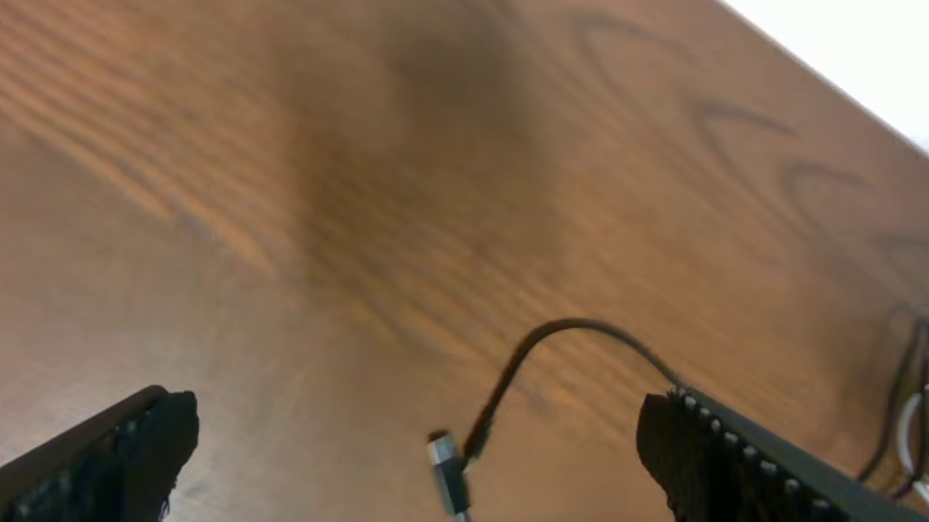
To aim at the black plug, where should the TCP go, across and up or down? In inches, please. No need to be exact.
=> To face the black plug head-on, the hand should translate 1 inch right and 7 inches down.
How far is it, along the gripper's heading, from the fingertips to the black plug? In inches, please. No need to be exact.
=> The forward offset of the black plug from the gripper's fingertips along the approach axis is 5 inches.
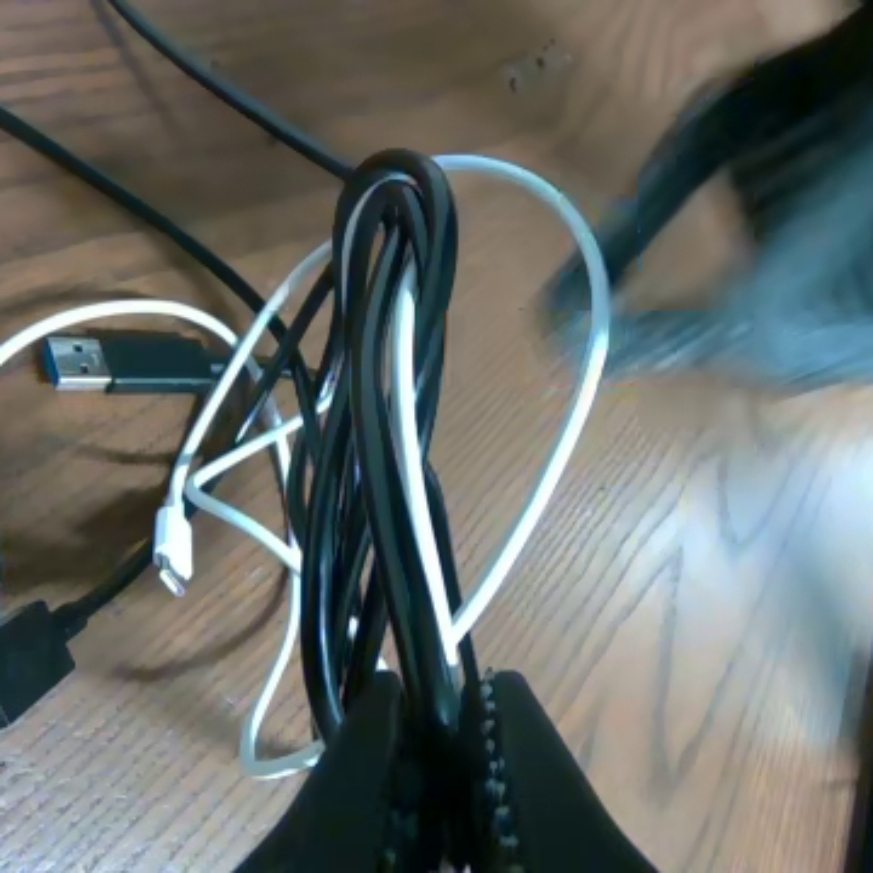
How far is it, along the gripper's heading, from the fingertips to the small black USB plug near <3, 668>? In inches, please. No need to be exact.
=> The forward offset of the small black USB plug near <3, 668> from the gripper's fingertips along the approach axis is 2 inches.
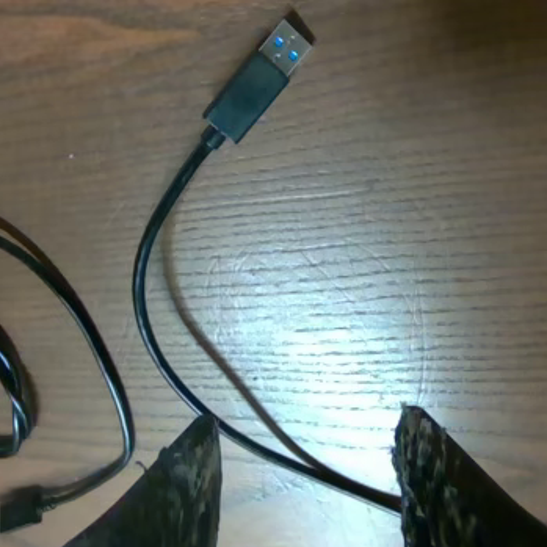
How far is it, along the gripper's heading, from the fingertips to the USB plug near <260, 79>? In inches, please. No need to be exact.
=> The forward offset of the USB plug near <260, 79> from the gripper's fingertips along the approach axis is 4 inches.
